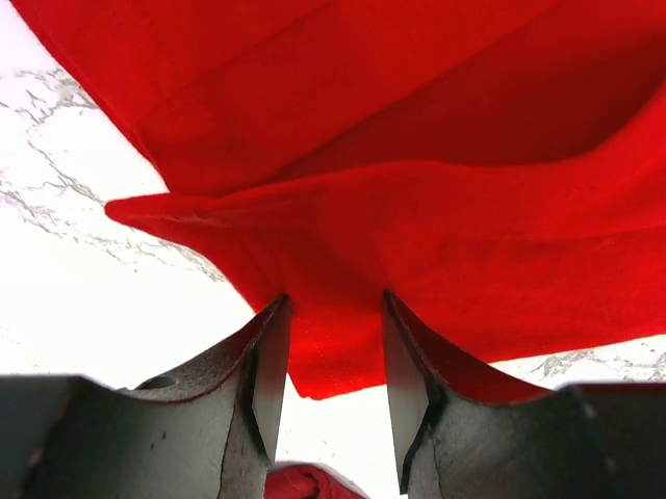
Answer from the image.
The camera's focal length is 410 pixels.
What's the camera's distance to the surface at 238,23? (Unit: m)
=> 0.093 metres
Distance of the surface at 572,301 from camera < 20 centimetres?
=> yes
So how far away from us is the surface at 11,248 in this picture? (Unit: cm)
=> 14.5 centimetres
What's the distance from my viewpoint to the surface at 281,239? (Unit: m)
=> 0.130 metres
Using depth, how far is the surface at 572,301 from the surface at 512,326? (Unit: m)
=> 0.022 metres
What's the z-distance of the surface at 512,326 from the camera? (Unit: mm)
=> 148 millimetres
